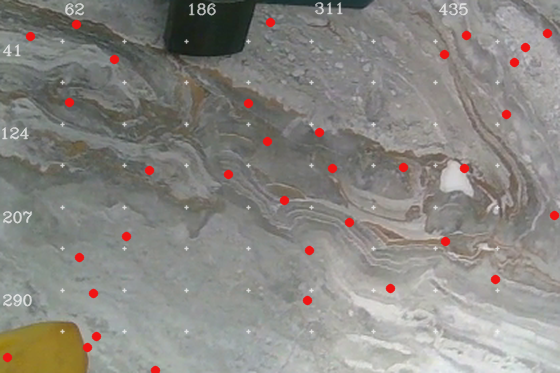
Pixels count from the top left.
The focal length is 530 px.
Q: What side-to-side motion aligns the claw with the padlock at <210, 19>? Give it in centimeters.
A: left by 4.8
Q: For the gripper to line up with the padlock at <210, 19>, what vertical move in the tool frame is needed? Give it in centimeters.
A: up by 3.0
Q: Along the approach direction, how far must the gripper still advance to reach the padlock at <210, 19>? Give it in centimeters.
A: 12.8
